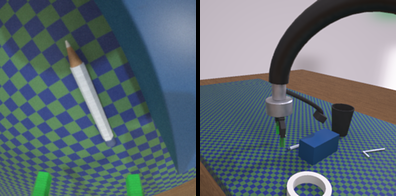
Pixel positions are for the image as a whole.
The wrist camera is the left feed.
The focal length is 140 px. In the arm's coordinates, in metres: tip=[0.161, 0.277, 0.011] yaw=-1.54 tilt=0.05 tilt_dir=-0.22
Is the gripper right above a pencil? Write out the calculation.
Pencil: at (90, 96)
Going straight down, the gripper lands at: (89, 153)
Gap right in the picture ~ 0.002 m
Gap up in the picture ~ 0.074 m
Picture right, in the arm's axes = (cos(yaw), sin(yaw)) = (cos(-1.54), sin(-1.54)) = (0.031, -1.000)
Picture up, in the arm's axes = (-sin(yaw), cos(yaw)) = (1.000, 0.031)
Move = gap right * picture right + gap up * picture up = 0.002 * (0.031, -1.000) + 0.074 * (1.000, 0.031) = (0.074, 0.000) m
New position = tip + move = (0.161, 0.277) + (0.074, 0.000) = (0.235, 0.277) m
Distance to move = sqrt(0.074**2 + 0.000**2) = 0.074 m
Lined up (within 0.02 m)? 0.074 >= 0.02, so no
